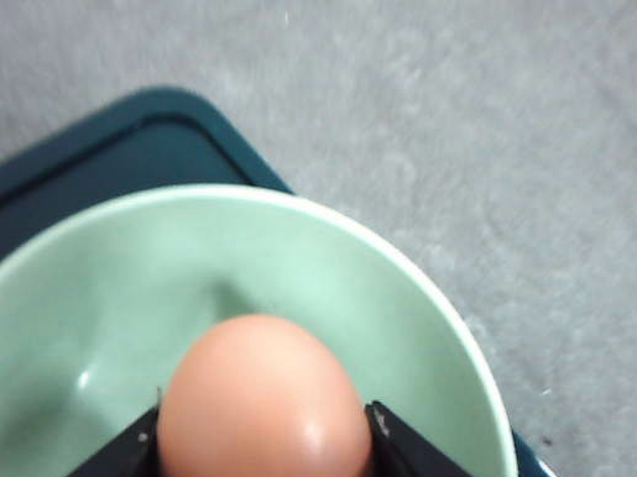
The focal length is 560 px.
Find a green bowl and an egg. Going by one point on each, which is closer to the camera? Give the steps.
Green bowl: pixel (64, 342), depth ≈ 16.1 cm
Egg: pixel (265, 438), depth ≈ 9.6 cm
Comparison: 9.6 < 16.1
Closer: egg
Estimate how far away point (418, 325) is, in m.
0.15
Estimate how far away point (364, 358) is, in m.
0.16
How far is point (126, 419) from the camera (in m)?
0.18
